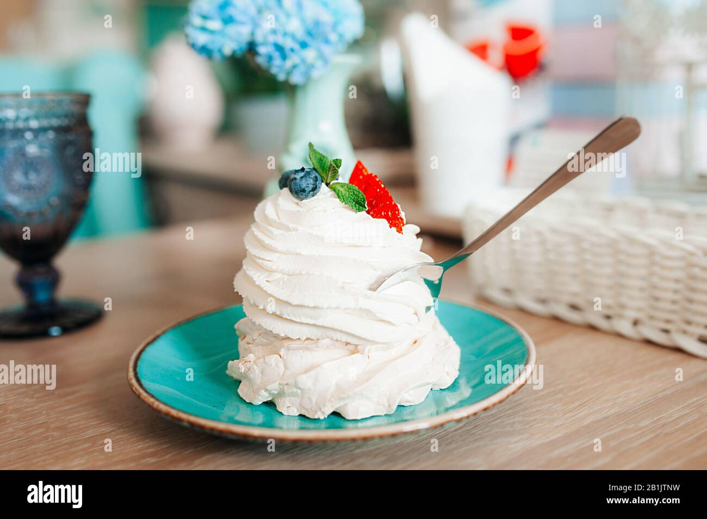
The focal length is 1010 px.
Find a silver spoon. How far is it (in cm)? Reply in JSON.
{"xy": [542, 191], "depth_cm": 42.9}
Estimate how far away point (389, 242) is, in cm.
42.4
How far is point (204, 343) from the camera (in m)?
0.47
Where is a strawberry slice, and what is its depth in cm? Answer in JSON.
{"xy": [377, 197], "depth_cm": 43.3}
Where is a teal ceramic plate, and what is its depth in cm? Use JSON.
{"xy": [269, 423], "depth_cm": 39.1}
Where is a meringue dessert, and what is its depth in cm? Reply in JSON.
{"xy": [335, 301], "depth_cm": 40.6}
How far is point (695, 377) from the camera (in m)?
0.45
